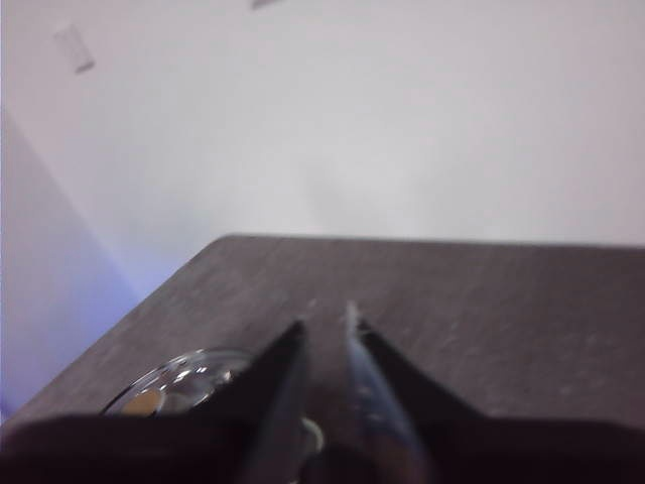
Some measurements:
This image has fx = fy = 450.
Depth reading at the surface at (x=500, y=168)?
69 cm
Depth reading at the surface at (x=415, y=342)?
64 cm
Depth reading at the surface at (x=532, y=30)?
57 cm
Depth reading at the lid seen at (x=176, y=378)?
53 cm
